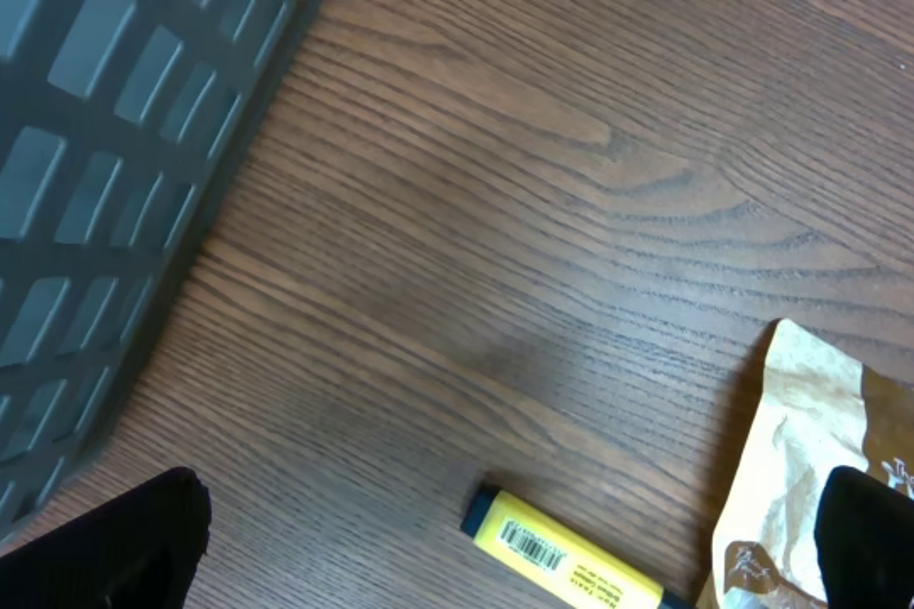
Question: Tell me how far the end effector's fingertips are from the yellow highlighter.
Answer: The fingertips are 14.3 cm from the yellow highlighter.

